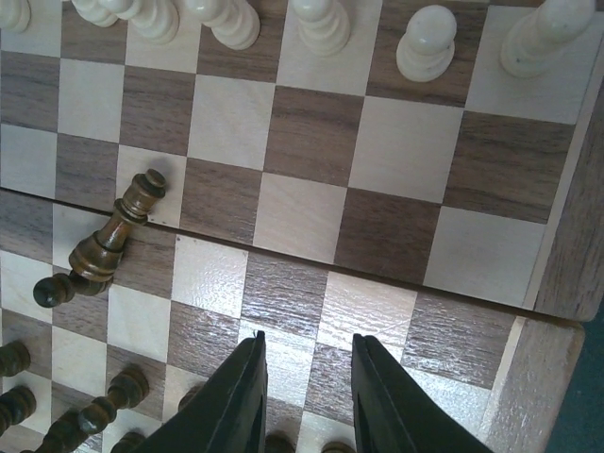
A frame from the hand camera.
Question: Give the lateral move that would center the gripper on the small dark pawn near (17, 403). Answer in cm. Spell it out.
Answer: fourteen centimetres left

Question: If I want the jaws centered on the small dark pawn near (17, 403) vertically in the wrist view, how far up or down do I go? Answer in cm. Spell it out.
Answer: eight centimetres down

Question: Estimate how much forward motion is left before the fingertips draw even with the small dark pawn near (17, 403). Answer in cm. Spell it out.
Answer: five centimetres

